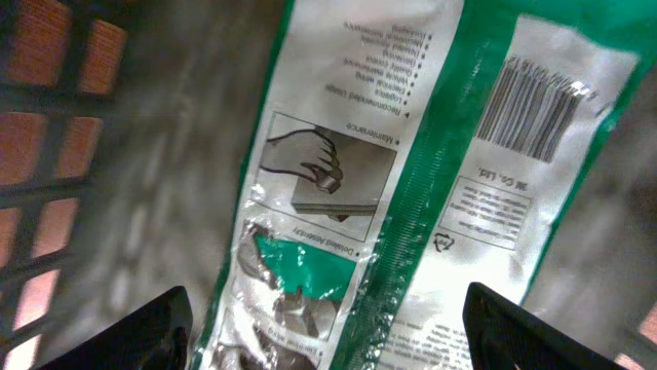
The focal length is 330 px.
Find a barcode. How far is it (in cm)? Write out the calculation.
Position in the image: (535, 99)
Endpoints: (512, 149), (547, 72)
Size in the image = sqrt((547 - 512)**2 + (149 - 72)**2) = 85 px
Physical size ~ 3.1 cm
Depth = focal length * physical size / size in the image = 330 * 3.1 / 85 = 12.0 cm
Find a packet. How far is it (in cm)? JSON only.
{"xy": [416, 169], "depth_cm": 13.2}
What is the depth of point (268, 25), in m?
0.137
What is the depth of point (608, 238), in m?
0.142
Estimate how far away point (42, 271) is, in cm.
14.1
